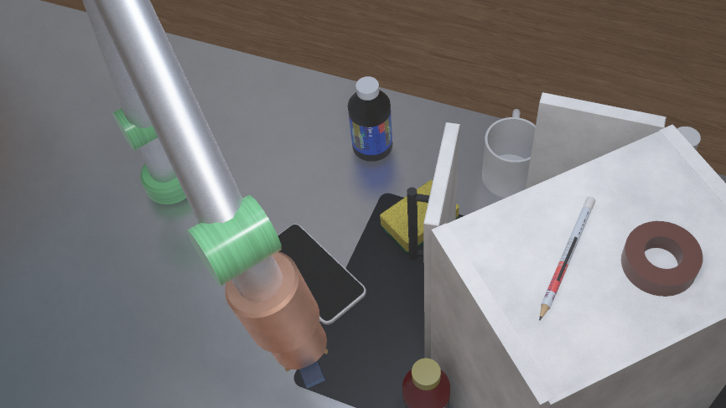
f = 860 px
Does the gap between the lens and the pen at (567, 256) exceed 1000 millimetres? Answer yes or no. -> no
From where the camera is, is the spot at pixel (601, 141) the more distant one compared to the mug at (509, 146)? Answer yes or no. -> no
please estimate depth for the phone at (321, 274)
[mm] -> 1107 millimetres
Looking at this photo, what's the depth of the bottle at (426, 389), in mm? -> 889 millimetres
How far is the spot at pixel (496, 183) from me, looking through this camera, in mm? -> 1152 millimetres
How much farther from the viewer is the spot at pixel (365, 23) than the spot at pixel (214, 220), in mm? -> 1599 millimetres
